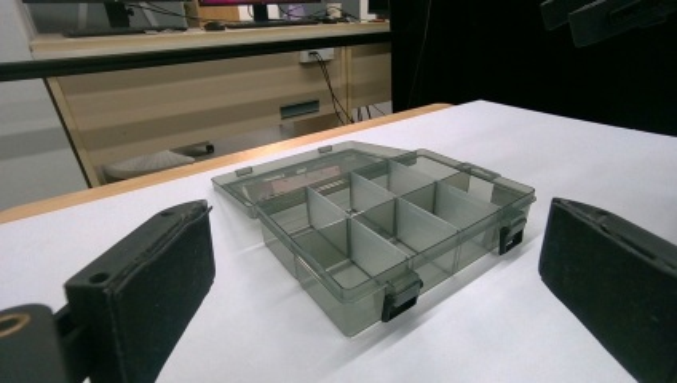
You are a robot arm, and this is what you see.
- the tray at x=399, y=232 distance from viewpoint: 29.0cm
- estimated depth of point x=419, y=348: 20.3cm
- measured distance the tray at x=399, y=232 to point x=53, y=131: 128.0cm
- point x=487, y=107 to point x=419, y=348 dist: 59.0cm
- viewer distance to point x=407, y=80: 152.5cm
